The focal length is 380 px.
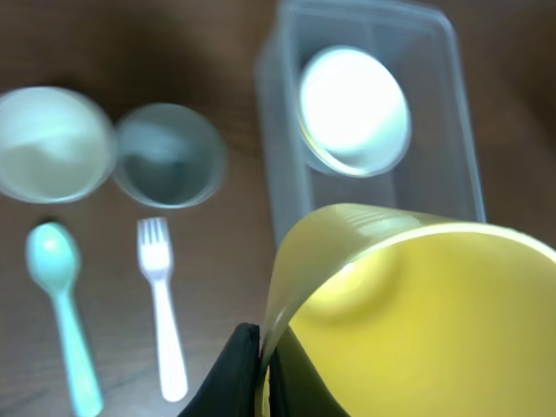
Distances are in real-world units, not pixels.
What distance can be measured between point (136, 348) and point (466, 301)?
277 mm

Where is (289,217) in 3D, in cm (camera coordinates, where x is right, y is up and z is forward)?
(0.9, -0.8, 33.9)

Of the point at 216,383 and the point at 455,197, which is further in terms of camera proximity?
the point at 455,197

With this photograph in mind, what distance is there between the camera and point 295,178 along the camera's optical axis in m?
0.310

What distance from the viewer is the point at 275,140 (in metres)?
0.355

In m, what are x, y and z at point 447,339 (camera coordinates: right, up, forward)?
(0.060, -0.046, 0.136)

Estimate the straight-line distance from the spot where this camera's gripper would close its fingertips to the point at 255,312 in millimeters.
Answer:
277

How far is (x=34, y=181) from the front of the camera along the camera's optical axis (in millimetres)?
294

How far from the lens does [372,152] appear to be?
0.387 metres

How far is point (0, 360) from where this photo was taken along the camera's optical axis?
0.903ft

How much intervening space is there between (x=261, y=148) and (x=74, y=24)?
0.205 metres

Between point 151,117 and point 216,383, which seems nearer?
point 216,383

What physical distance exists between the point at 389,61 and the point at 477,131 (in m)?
0.174

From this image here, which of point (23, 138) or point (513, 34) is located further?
point (513, 34)

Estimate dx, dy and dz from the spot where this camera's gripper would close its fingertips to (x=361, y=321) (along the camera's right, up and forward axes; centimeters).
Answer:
(4.2, -1.3, 6.5)

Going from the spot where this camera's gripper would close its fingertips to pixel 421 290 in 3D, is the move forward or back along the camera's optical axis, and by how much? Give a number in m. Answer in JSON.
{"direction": "forward", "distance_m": 0.053}

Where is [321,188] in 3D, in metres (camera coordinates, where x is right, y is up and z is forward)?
(0.046, 0.022, 0.411)

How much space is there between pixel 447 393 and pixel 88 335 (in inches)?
11.02

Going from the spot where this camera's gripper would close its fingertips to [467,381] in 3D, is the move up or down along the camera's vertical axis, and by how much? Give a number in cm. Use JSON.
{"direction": "down", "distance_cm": 2.2}

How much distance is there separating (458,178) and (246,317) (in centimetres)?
25.1

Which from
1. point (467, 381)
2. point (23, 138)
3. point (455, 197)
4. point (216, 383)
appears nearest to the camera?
point (216, 383)

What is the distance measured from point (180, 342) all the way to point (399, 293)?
0.783 feet

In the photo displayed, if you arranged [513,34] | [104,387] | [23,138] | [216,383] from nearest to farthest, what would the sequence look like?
[216,383]
[23,138]
[104,387]
[513,34]

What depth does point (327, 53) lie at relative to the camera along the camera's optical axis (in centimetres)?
34.8

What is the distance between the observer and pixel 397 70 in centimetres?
44.7

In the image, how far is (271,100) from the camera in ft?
1.165

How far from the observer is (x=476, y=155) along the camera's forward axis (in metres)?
0.515
